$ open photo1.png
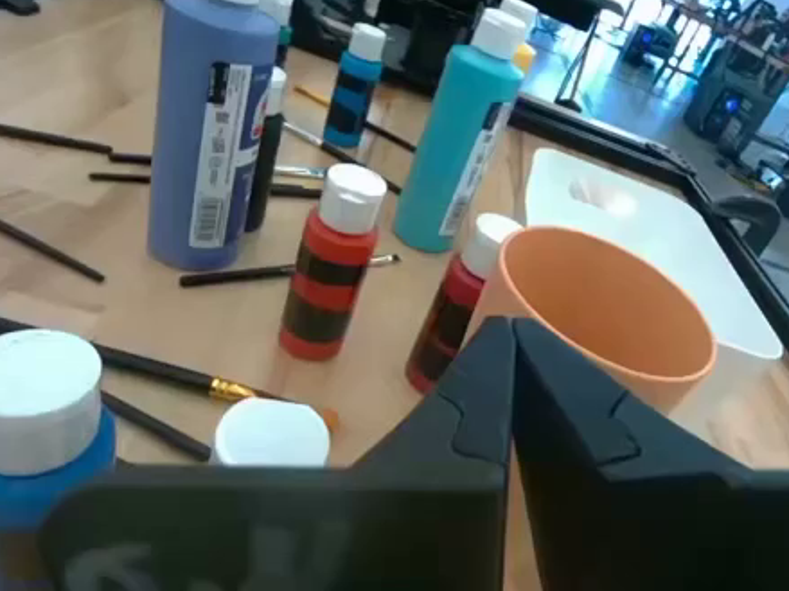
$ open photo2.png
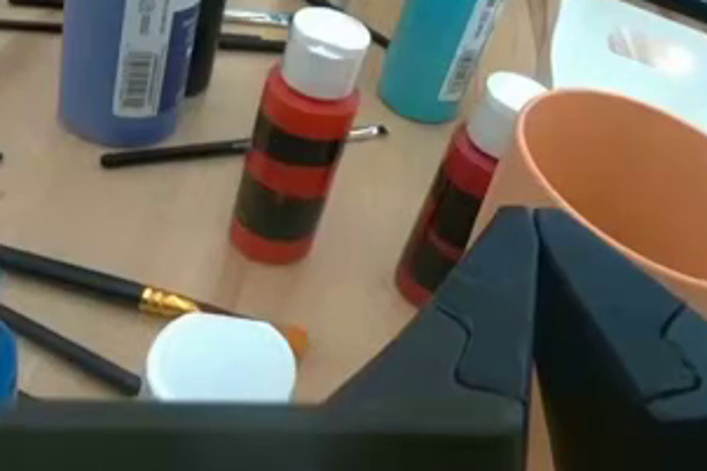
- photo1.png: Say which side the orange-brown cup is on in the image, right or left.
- Right.
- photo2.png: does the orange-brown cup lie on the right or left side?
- Right.
